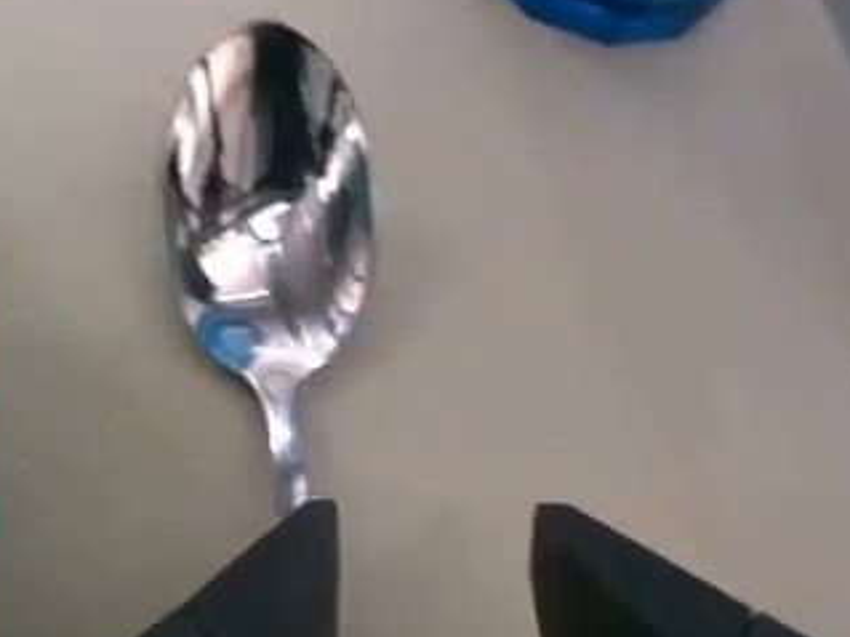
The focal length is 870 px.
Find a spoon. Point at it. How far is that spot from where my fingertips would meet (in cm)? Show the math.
Where the fingertips would meet: pixel (441, 540), depth: about 11.0 cm
Spoon: pixel (267, 187), depth: about 12.6 cm
Ahead = object depth - fingertip depth = 12.6 - 11.0 = 1.6 cm
Right of the fingertips: about -2.4 cm
Down from the fingertips: about -4.8 cm
Distance = sqrt(ahead^2 + right^2 + down^2) = sqrt(1.6^2 + (-2.4)^2 + (-4.8)^2) = 5.6 cm
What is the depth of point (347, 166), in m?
0.13
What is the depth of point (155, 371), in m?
0.13
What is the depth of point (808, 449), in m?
0.15
